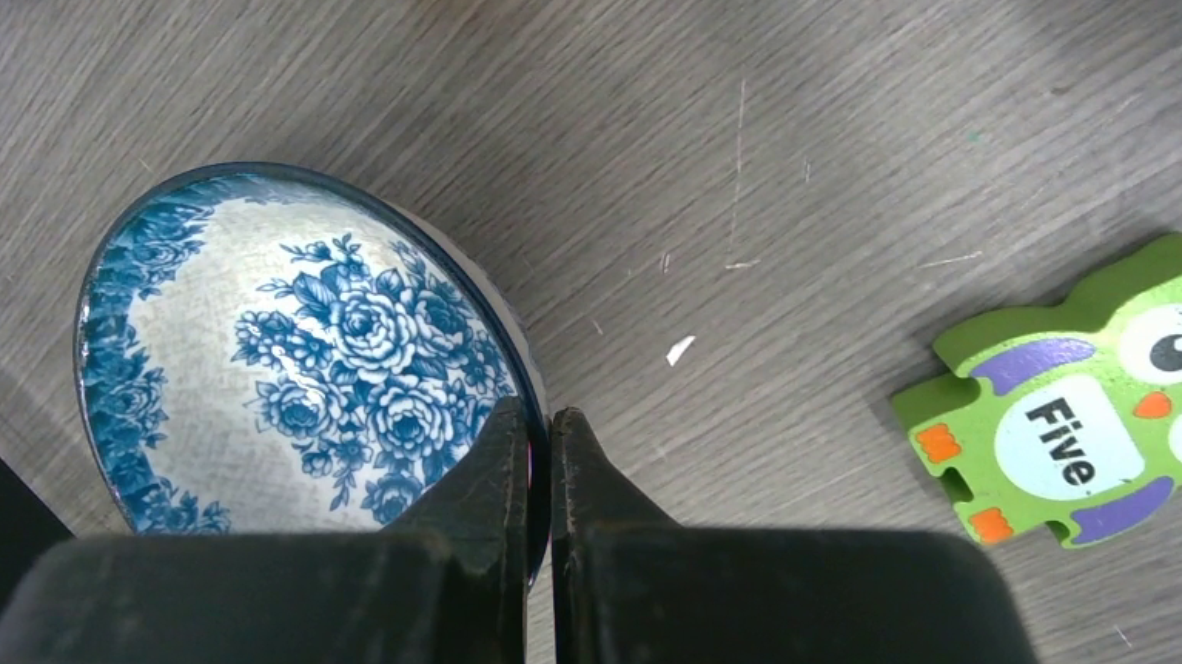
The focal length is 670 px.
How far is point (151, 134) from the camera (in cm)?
18.9
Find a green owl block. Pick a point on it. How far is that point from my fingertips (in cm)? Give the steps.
Where the fingertips would meet: at (544, 422), depth ≈ 14.9 cm
Green owl block: at (1062, 429), depth ≈ 14.3 cm
Forward = object depth − fingertip depth = 14.3 − 14.9 = -0.6 cm
Right of the fingertips ≈ 11.2 cm
Down from the fingertips ≈ 0.1 cm
Total distance = √(forward² + right² + down²) = √((-0.6)² + 11.2² + 0.1²) = 11.2 cm
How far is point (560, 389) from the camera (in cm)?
18.6
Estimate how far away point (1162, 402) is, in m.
0.137
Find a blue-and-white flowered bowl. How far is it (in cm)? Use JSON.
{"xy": [304, 348], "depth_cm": 16.9}
